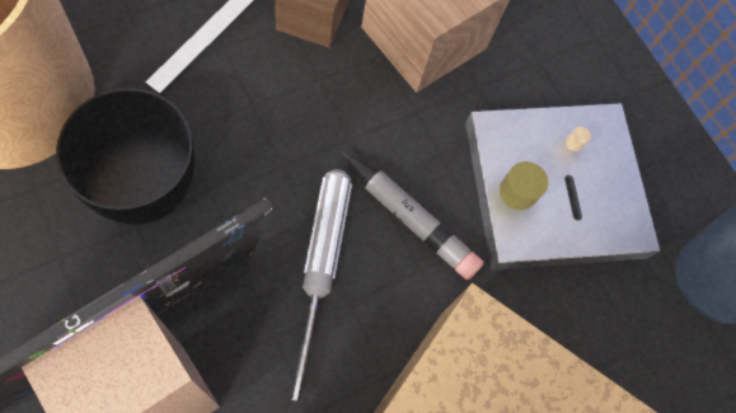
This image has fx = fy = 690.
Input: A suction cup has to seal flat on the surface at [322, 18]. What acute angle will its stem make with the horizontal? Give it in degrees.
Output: 0
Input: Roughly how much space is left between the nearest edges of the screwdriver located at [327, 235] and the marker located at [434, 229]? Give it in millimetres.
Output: 4
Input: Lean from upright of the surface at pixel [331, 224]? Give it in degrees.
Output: 82
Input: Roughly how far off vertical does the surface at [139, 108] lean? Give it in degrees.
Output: 7
